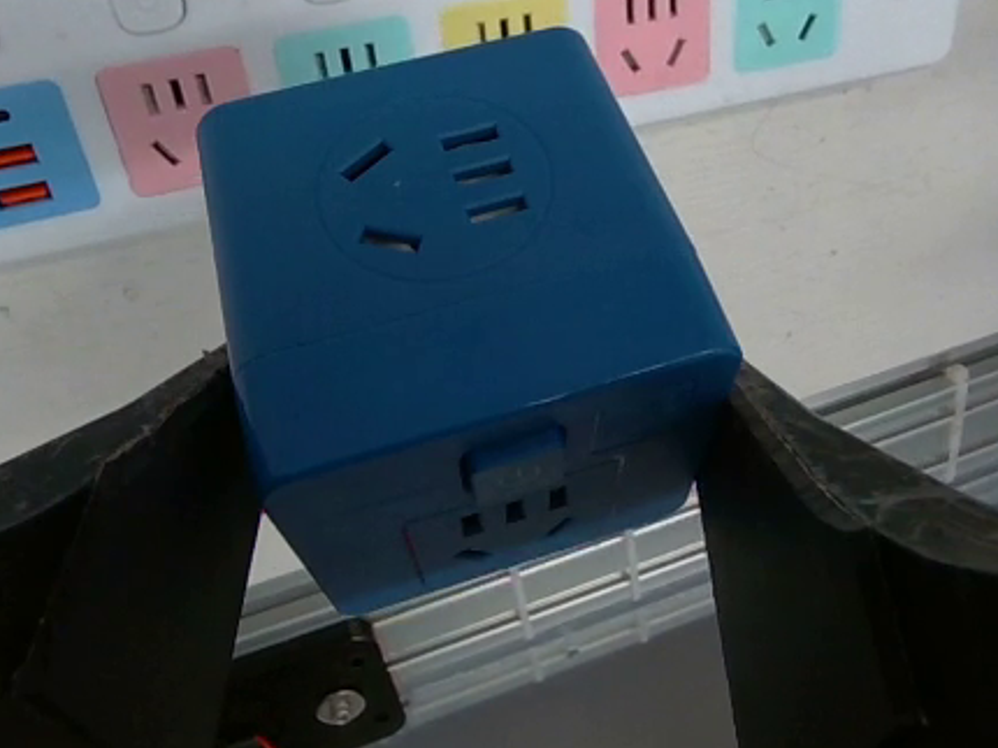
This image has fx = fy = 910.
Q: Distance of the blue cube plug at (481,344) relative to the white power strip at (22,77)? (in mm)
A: 159
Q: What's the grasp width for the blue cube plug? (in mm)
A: 58
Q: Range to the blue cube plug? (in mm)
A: 106
